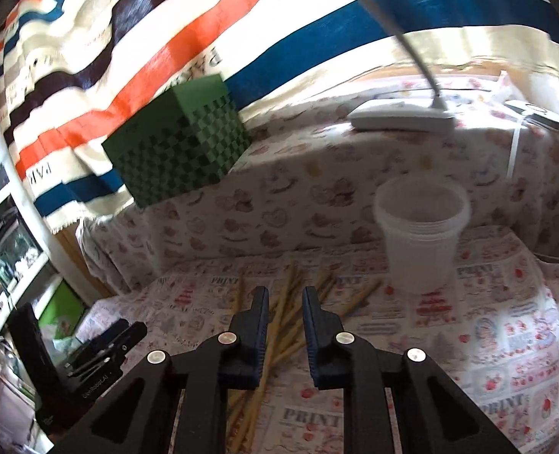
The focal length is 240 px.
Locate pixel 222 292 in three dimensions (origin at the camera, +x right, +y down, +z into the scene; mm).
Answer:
(-85, 97, 331)

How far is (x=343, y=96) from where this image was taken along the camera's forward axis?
298 mm

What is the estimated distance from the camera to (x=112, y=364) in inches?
5.34

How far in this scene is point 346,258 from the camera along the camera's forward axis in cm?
30.3

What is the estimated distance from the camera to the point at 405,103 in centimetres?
22.4

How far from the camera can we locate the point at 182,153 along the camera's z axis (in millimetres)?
255

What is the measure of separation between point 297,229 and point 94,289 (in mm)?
1450

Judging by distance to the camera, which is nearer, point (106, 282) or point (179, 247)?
point (179, 247)

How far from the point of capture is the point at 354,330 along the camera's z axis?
215mm

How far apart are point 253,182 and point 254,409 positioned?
0.258 m

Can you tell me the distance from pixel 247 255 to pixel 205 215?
9.6 centimetres

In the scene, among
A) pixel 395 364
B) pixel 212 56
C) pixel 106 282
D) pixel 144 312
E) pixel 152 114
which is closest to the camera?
pixel 395 364

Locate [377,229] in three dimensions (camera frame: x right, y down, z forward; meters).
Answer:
(0.130, 0.003, 0.293)

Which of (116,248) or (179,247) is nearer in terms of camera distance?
(179,247)

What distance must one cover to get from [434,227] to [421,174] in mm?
96

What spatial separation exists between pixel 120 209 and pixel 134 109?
207 mm

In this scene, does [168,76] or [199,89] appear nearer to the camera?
[199,89]

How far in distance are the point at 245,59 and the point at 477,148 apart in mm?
345

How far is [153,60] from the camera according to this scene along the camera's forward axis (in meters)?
0.264

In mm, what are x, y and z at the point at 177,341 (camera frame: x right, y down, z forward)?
(-143, 158, 275)

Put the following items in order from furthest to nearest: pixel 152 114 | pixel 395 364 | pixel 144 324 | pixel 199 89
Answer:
pixel 199 89 > pixel 152 114 > pixel 144 324 > pixel 395 364

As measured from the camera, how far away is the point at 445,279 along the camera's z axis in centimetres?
21.4

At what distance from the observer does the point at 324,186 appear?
0.272 meters
